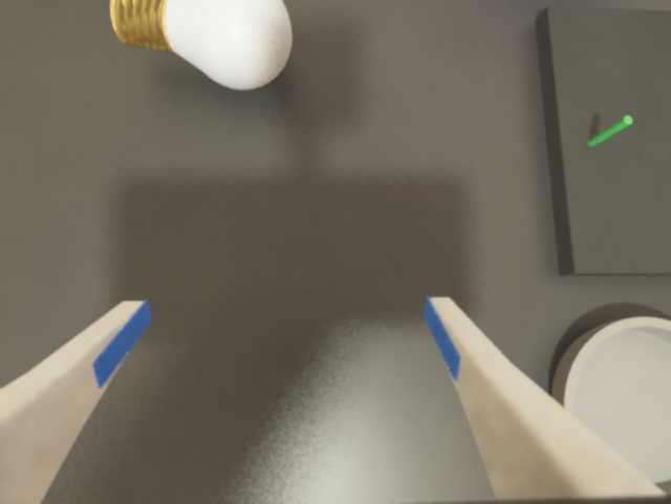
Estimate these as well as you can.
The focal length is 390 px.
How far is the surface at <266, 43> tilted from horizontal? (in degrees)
57

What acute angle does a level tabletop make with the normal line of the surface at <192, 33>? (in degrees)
39

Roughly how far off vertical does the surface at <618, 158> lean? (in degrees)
90

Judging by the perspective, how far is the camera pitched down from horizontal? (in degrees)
80

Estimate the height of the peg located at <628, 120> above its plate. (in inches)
1.0

